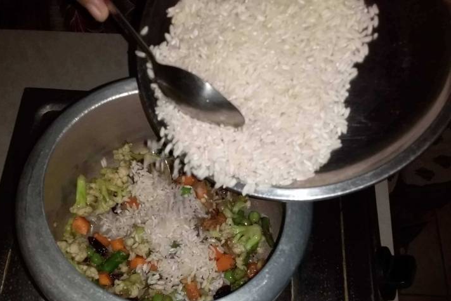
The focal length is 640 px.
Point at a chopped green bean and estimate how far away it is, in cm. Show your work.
Location: (267, 231)
Opposite edges: (263, 217), (271, 247)
Span in pixels = sqrt((271 - 263)^2 + (247 - 217)^2) = 31 px
True span: about 2.9 cm
Distance = focal length * true span / span in pixels = 640 * 2.9 / 31 = 59.9 cm
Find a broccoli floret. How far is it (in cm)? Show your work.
Location: (81, 197)
Opposite edges: (81, 215), (82, 174)
Span in pixels = sqrt((82 - 81)^2 + (215 - 174)^2) = 41 px
True span: about 3.8 cm
Distance = focal length * true span / span in pixels = 640 * 3.8 / 41 = 59.3 cm
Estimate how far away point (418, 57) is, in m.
0.520
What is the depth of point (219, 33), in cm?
52.9
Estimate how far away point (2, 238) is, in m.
0.621
